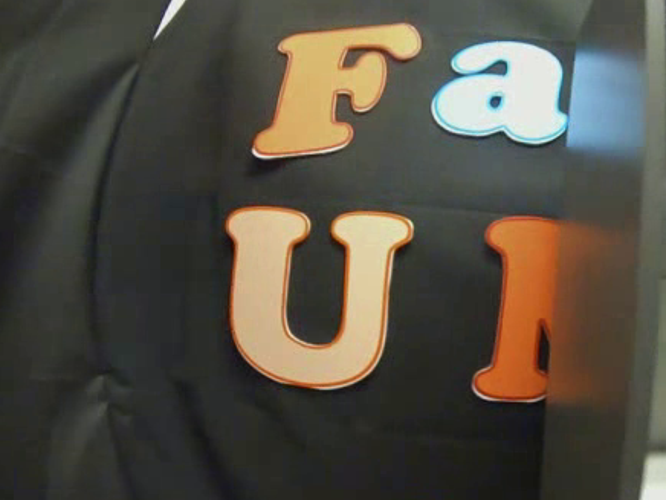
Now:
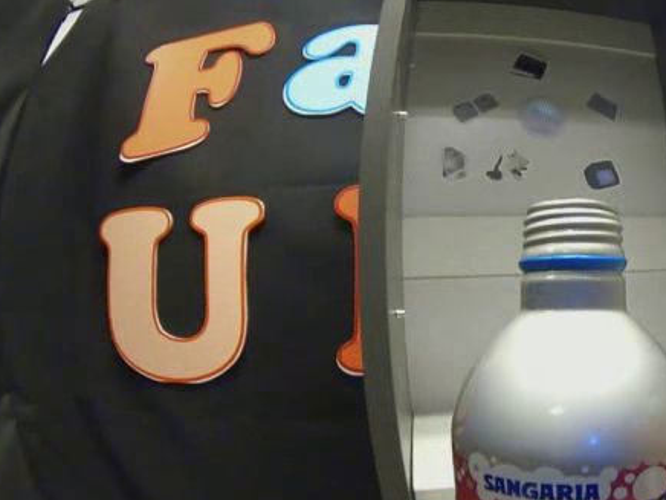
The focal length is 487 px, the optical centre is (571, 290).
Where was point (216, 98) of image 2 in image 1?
[359, 102]
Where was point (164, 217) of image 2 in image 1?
[301, 222]
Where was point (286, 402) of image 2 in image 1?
[414, 418]
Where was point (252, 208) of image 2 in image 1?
[401, 226]
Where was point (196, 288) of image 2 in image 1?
[333, 298]
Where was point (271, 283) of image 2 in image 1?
[412, 302]
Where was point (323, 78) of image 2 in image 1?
[473, 96]
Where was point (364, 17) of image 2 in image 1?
[515, 34]
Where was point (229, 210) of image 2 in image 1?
[376, 224]
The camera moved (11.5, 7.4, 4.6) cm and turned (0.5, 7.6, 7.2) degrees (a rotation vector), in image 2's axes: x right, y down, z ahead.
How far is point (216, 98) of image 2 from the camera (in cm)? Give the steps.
Match in image 1: (359, 102)
Lens distortion: too large to triangulate
Depth ≈ 60.7 cm
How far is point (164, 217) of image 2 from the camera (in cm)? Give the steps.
Match in image 1: (301, 222)
Lens distortion: too large to triangulate
Depth ≈ 55.7 cm
